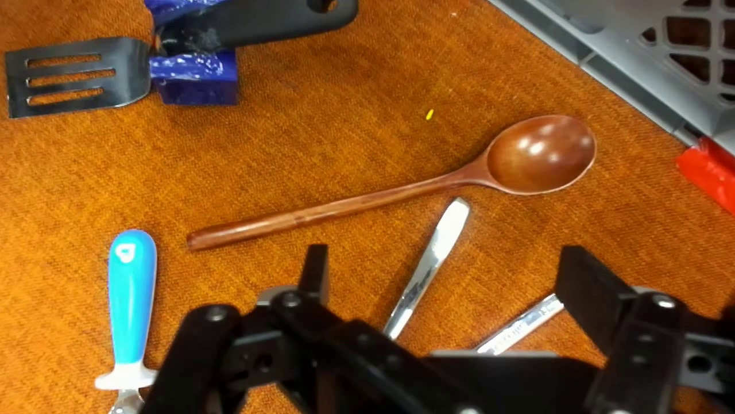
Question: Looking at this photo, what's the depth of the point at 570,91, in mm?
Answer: 244 millimeters.

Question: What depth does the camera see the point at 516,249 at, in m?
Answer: 0.24 meters.

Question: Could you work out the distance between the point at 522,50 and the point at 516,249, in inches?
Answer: 5 inches.

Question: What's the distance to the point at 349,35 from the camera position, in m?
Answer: 0.25 meters.

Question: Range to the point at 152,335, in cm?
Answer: 24 centimeters.

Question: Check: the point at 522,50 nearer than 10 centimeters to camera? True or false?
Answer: False.

